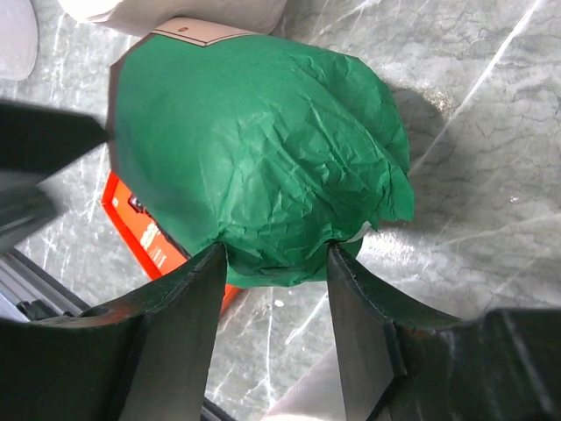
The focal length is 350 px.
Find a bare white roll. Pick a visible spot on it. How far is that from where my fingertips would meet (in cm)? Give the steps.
Where the fingertips would meet: at (274, 251), depth ~ 14.9 cm
Bare white roll: at (129, 17), depth ~ 17.5 cm
Ahead = object depth - fingertip depth = 17.5 - 14.9 = 2.6 cm
Right of the fingertips ~ -7.6 cm
Down from the fingertips ~ -11.7 cm
Total distance = sqrt(ahead**2 + right**2 + down**2) = sqrt(2.6**2 + (-7.6)**2 + (-11.7)**2) = 14.2 cm
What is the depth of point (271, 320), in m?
0.274
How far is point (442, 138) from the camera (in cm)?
18.8
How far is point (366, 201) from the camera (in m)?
0.134
